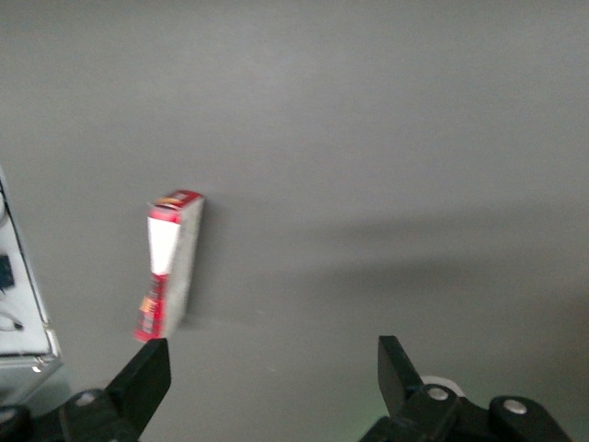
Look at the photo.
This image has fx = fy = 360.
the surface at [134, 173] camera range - 552 mm
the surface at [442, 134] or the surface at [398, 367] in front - The surface at [398, 367]
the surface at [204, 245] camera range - 575 mm
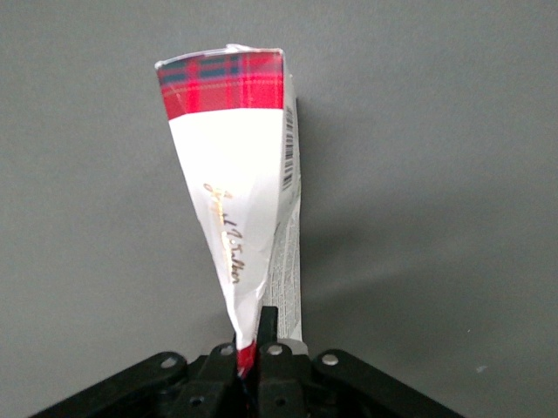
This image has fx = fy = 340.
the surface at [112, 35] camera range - 197 mm
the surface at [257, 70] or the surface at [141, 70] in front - The surface at [257, 70]
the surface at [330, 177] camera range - 204 mm
